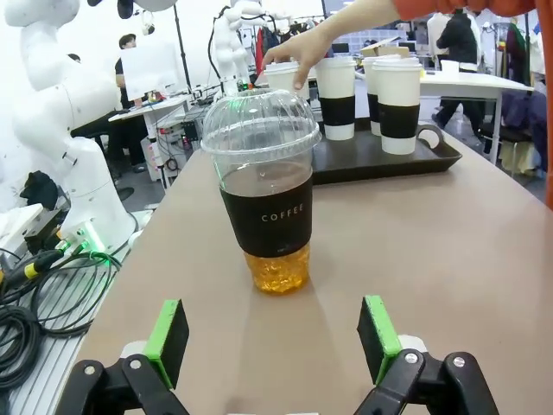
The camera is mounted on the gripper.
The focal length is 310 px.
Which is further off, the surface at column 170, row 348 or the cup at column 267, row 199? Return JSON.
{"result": "cup at column 267, row 199"}
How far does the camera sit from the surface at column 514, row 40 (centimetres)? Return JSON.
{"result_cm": 289.0}
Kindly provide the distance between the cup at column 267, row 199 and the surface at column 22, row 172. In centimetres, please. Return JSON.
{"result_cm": 301.9}
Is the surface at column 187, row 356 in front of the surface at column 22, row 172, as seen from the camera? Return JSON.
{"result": true}
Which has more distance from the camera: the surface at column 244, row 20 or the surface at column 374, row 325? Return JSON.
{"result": "surface at column 244, row 20"}
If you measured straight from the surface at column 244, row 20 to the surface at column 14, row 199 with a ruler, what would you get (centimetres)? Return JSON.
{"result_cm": 249.4}
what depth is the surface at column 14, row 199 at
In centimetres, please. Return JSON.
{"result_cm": 210.1}
